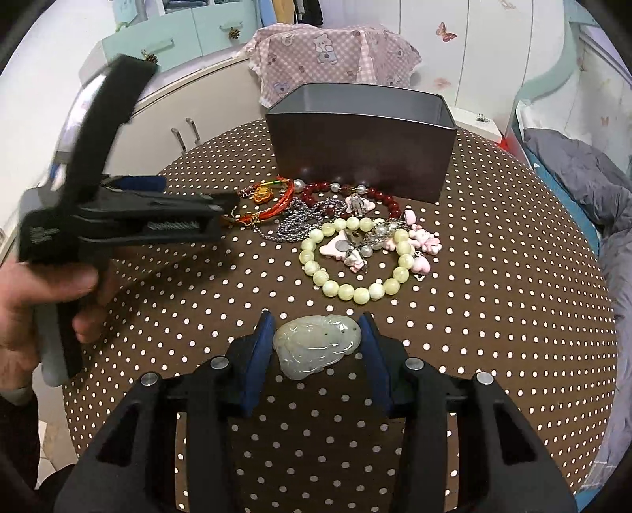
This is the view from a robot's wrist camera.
Q1. Out of the point at (139, 323) and the point at (484, 107), which one is the farther away?
A1. The point at (484, 107)

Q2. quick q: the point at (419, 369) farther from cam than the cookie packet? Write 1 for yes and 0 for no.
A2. Not visible

Q3. Work out how far the pale green jade pendant is from the camera's viewpoint. Measure in millimeters. No need to be exact.
A3. 112 millimeters

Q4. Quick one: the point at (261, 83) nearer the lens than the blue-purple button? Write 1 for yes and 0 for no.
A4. No blue-purple button in this image

